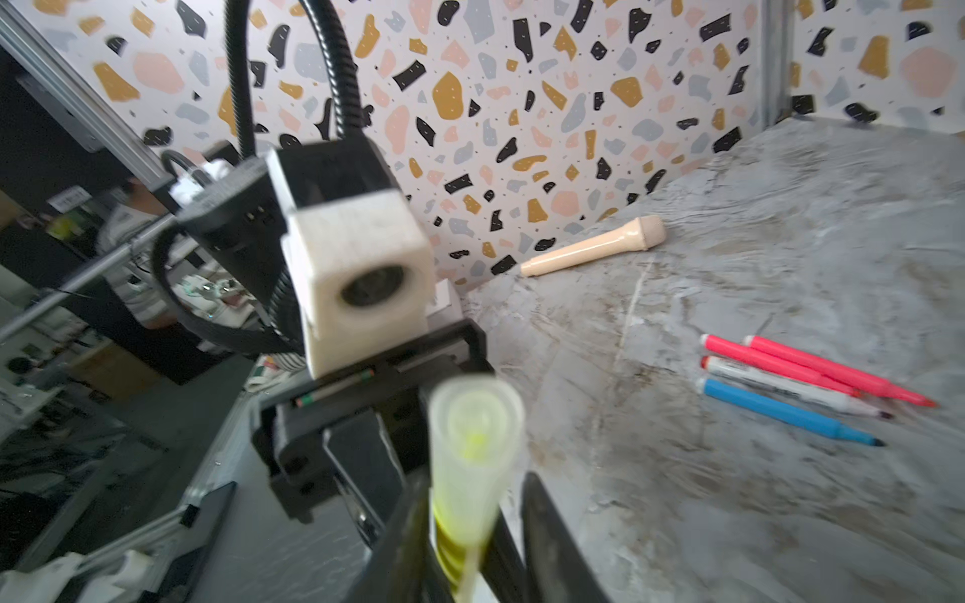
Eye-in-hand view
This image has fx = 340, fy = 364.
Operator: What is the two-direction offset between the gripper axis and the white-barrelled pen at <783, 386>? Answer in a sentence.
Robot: The gripper should go 27.5 cm right and 11.3 cm down.
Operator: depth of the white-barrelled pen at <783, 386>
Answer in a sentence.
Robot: It's roughly 30.4 cm from the lens.
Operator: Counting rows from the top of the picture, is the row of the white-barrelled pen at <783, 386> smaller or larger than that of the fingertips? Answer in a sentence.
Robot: The row number is smaller for the white-barrelled pen at <783, 386>.
